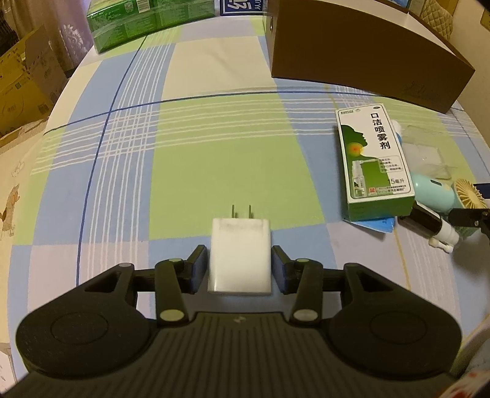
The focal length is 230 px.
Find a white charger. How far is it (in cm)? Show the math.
Position in the image: (239, 260)
Endpoints: (210, 250), (271, 250)
Span in pixels = 271 - 210 = 61 px
Real span ≈ 3.9 cm
Depth = focal length * real span / span in pixels = 230 * 3.9 / 61 = 14.7 cm
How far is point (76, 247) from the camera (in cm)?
17.0
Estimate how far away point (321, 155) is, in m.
0.219
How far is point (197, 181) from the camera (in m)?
0.204
